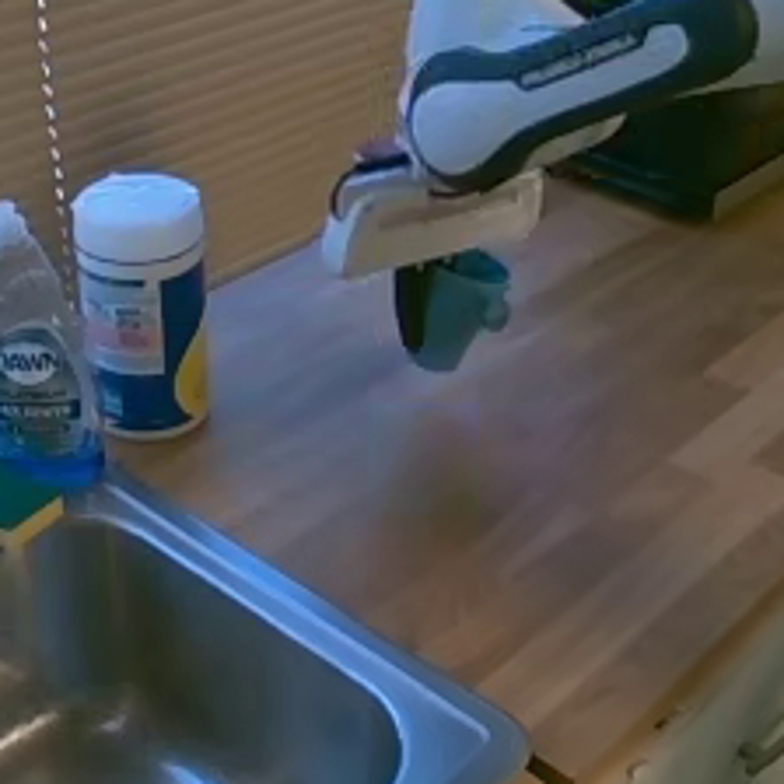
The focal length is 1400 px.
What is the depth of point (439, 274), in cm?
118.2
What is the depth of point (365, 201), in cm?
108.6
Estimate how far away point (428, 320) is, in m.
1.206
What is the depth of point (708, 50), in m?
0.822
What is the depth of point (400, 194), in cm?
109.9
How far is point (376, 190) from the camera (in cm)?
108.8
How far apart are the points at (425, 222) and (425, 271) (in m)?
0.056
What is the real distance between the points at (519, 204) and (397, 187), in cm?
13.5
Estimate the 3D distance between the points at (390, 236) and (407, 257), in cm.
3.2
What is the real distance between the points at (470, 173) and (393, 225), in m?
0.172
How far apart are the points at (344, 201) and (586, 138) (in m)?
0.194
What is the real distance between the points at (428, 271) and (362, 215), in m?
0.111
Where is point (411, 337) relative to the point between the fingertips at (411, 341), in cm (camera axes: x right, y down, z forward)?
-0.2, -0.3, -2.0
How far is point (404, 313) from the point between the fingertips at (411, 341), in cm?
3.6
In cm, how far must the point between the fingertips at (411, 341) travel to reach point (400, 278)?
7.1
